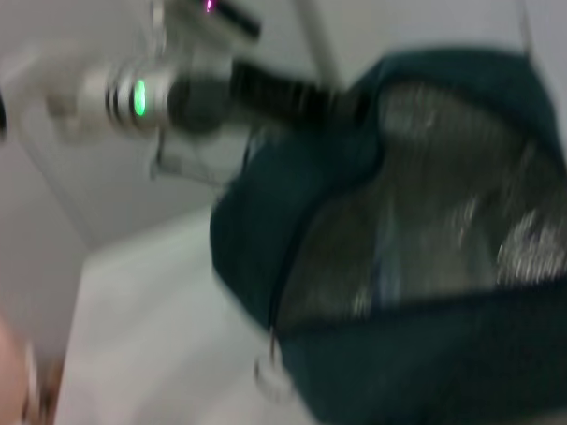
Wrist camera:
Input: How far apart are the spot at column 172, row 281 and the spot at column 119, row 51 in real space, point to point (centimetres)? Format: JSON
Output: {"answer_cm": 71.4}
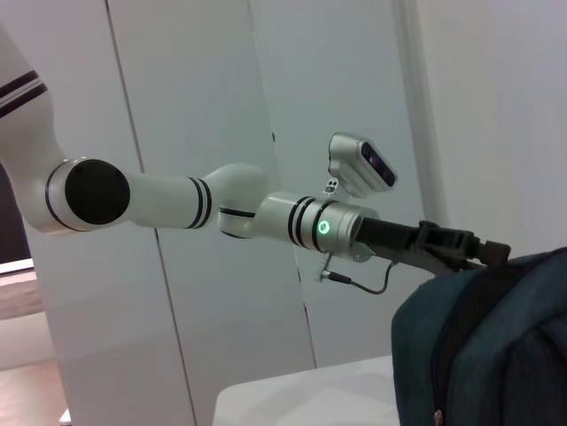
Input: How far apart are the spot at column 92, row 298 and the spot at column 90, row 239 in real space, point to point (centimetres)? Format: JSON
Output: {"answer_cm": 15.2}
